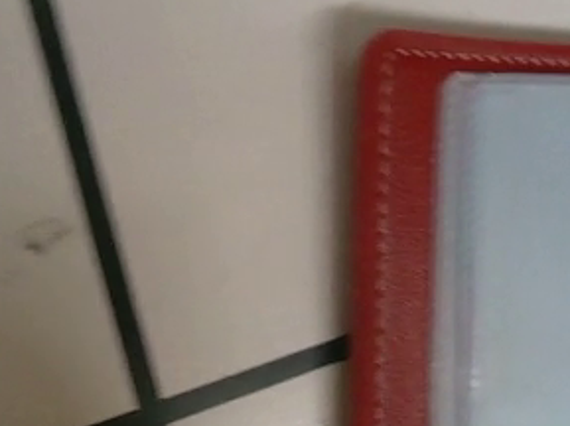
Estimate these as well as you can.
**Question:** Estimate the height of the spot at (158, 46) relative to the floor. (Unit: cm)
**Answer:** It's 0.0 cm up.

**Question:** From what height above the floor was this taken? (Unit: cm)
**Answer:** It's 11.1 cm up.

